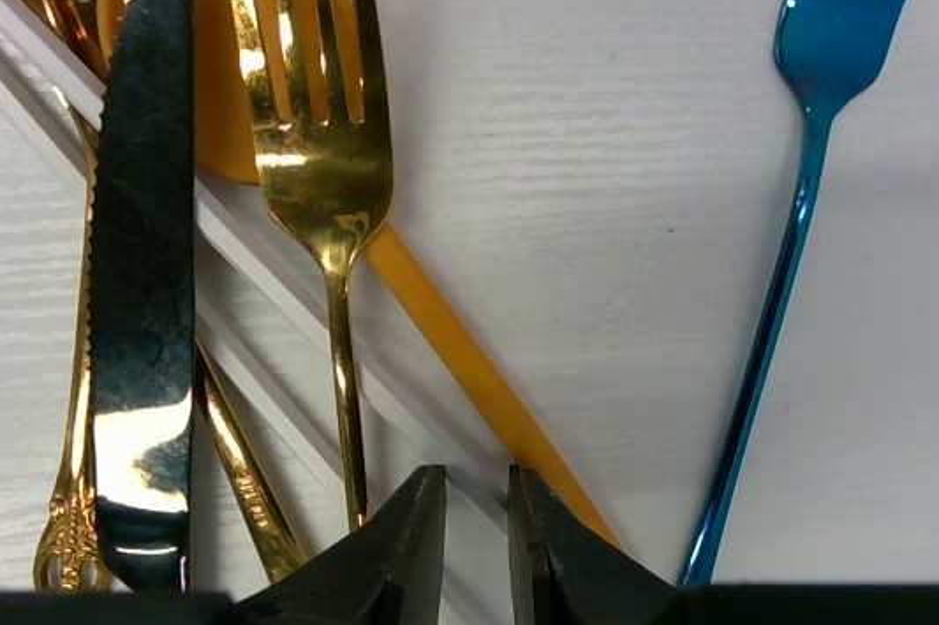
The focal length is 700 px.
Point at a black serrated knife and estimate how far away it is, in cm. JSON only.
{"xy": [140, 289], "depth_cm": 12.4}
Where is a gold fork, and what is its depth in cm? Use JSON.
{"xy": [325, 154], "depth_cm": 12.2}
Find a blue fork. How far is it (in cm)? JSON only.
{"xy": [841, 9], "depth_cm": 13.0}
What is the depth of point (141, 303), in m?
0.125
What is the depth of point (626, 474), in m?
0.159
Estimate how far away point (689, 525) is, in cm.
16.5
